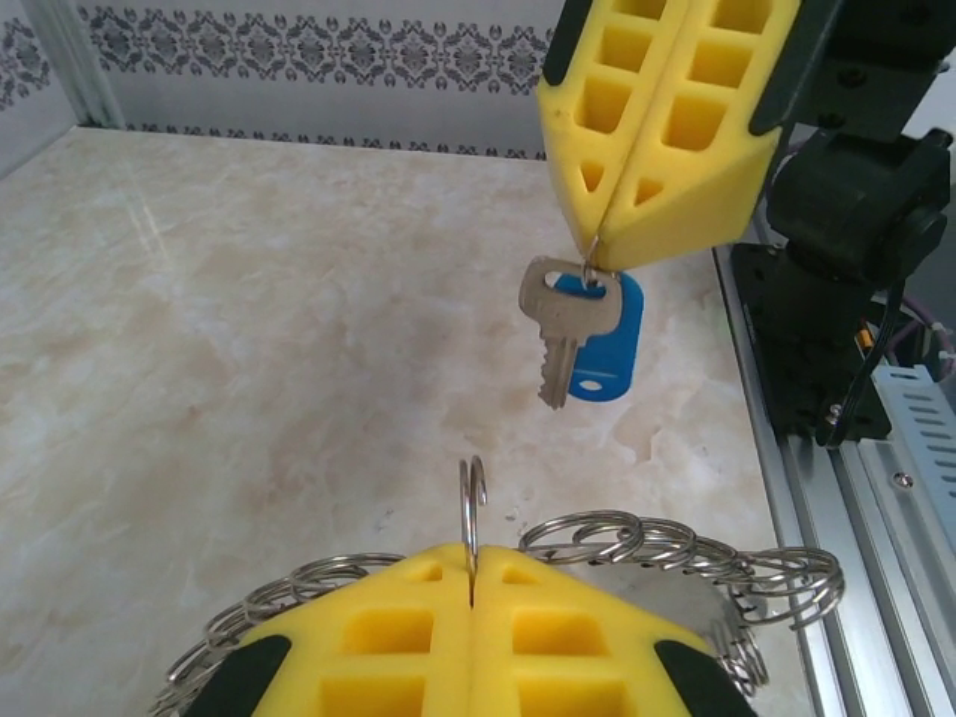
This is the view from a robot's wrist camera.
In the wrist cam, what up/down offset separates the end effector's pointing axis from the blue tag at pixel (611, 341)? Answer in a sentence. In the gripper frame, the vertical correction needed to align with the blue tag at pixel (611, 341) is 1.1 centimeters up.
What's the horizontal offset of the silver key at pixel (566, 320) from the tool tip in this view? Answer in a sentence. Taken left-right from the claw, the silver key at pixel (566, 320) is located 2.2 centimeters right.
How much do the fingers need to go left or right to get in line with the blue tag at pixel (611, 341)? Answer in a sentence. The lateral shift required before the jaws line up with the blue tag at pixel (611, 341) is 3.5 centimeters right.
